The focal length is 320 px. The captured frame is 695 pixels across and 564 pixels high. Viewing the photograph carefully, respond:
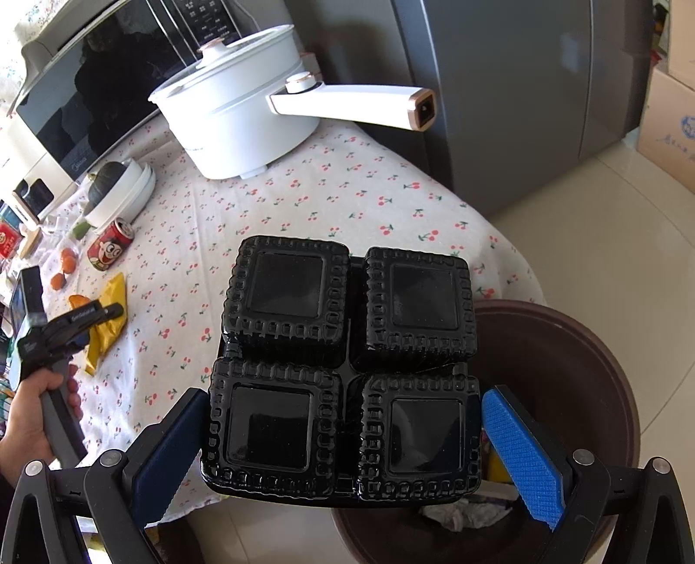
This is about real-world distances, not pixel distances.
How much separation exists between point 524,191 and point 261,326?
0.670 metres

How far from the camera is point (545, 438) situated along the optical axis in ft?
0.202

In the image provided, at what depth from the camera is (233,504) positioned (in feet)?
1.585

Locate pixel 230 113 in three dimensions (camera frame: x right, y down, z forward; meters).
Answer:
(-0.149, -0.225, 0.343)

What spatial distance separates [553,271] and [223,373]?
626 millimetres

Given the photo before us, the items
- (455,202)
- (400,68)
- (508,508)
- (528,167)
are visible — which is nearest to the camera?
(455,202)

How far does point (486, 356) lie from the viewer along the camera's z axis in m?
0.309

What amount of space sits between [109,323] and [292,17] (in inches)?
32.57

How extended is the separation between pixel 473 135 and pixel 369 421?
1.586 feet

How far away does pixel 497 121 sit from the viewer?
423mm

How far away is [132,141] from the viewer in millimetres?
503

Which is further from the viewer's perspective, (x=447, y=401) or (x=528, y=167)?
(x=528, y=167)

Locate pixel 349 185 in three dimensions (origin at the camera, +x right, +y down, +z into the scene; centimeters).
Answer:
(0.0, -12.1, 35.1)

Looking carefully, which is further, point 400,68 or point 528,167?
point 528,167

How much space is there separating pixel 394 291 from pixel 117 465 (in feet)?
0.280

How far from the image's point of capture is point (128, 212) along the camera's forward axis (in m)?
0.464

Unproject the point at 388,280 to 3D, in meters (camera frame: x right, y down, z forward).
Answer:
(0.011, -0.004, 0.094)

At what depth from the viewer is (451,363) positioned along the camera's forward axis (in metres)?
0.091

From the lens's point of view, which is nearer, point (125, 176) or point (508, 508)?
point (508, 508)

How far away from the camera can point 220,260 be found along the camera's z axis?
0.343 meters

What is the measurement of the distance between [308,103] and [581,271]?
564 mm

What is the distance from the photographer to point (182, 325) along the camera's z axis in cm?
30.5

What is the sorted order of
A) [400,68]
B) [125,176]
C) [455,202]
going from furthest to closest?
[125,176] → [400,68] → [455,202]
